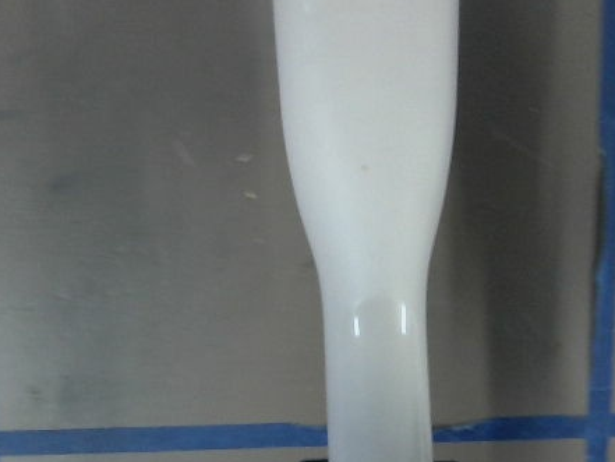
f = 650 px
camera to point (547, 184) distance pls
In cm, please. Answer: about 23.6 cm
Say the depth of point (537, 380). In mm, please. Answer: about 246 mm
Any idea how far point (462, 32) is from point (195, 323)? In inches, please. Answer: about 5.6 in
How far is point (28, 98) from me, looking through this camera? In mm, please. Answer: about 229 mm
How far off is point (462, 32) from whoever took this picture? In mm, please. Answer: about 229 mm
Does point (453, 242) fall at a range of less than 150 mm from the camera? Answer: no
